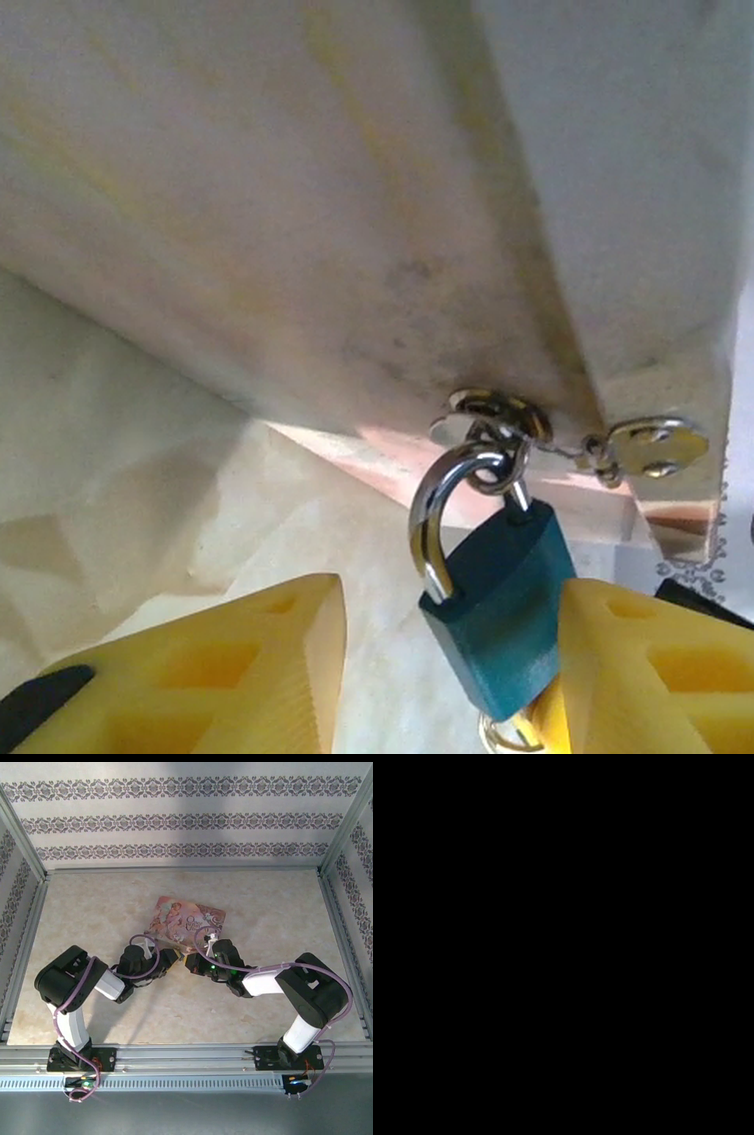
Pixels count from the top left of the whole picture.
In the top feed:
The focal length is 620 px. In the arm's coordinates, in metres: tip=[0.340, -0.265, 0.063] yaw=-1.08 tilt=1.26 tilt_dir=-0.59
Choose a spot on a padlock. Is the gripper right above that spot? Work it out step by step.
Padlock: pixel (497, 603)
Spot straight below the gripper: (452, 607)
Gap right in the picture ≈ 0.000 m
Gap up in the picture ≈ 0.001 m
Picture right, in the arm's axes = (cos(yaw), sin(yaw)) = (cos(-1.08), sin(-1.08)) = (0.471, -0.882)
Picture up, in the arm's axes = (-sin(yaw), cos(yaw)) = (0.882, 0.471)
Move = gap right × picture right + gap up × picture up = 0.000 × (0.471, -0.882) + 0.001 × (0.882, 0.471) = (0.001, 0.000) m
New position = tip + move = (0.340, -0.265) + (0.001, 0.000) = (0.341, -0.265) m
Distance to move = √(0.001² + 0.000²) = 0.001 m
Lined up (within 0.02 m)? 0.001 < 0.02, so yes
